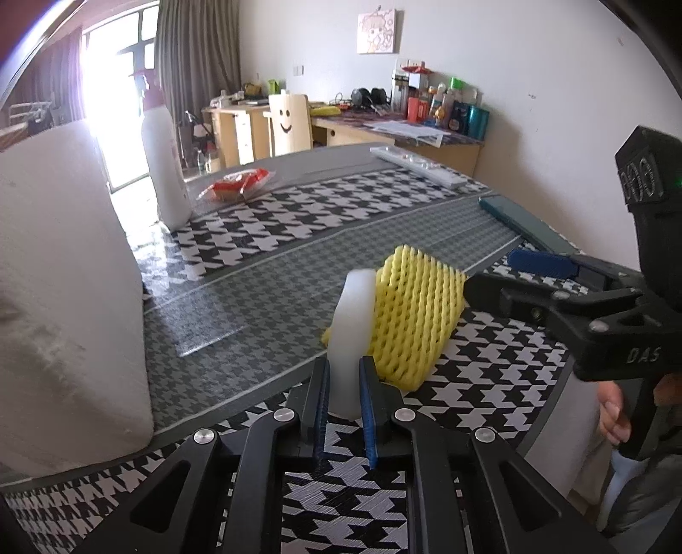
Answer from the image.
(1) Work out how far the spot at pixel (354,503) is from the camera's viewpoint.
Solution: Around 9.9cm.
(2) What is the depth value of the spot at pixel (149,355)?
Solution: I'd estimate 14.6cm.
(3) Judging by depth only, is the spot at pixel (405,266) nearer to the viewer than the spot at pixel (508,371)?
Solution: no
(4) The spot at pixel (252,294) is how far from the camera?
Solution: 19.1cm.
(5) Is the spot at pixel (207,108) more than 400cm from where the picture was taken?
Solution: no
